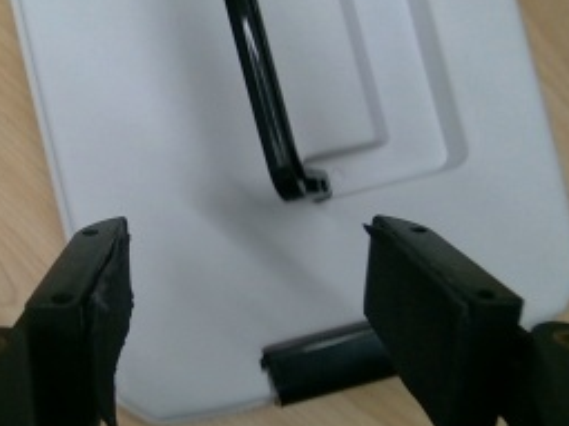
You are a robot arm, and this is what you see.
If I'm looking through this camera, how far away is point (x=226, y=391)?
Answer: Looks like 191 mm.
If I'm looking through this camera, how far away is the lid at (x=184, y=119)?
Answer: Looks like 189 mm.
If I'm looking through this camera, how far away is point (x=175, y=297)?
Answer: Looks like 188 mm.
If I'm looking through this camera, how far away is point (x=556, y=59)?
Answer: Looks like 227 mm.
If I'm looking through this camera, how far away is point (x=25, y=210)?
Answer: Looks like 176 mm.
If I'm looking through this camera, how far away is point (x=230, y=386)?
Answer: Looks like 191 mm.
